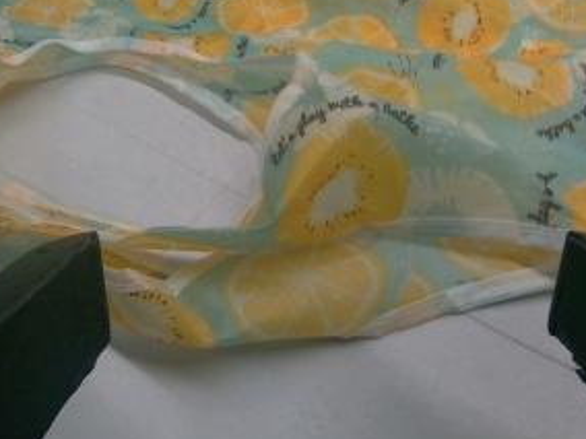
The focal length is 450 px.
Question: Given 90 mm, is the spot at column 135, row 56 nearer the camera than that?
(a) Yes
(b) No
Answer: (b) No

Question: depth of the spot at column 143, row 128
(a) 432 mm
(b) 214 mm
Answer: (b) 214 mm

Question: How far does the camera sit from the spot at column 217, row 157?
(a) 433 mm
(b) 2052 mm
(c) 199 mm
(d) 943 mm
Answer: (c) 199 mm

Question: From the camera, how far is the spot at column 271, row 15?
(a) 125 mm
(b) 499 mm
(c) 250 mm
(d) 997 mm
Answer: (c) 250 mm

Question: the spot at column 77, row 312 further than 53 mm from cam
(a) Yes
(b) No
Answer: (a) Yes

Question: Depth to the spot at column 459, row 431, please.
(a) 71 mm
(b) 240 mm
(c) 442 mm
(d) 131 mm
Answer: (d) 131 mm

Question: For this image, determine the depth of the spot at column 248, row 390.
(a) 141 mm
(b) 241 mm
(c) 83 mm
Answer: (a) 141 mm

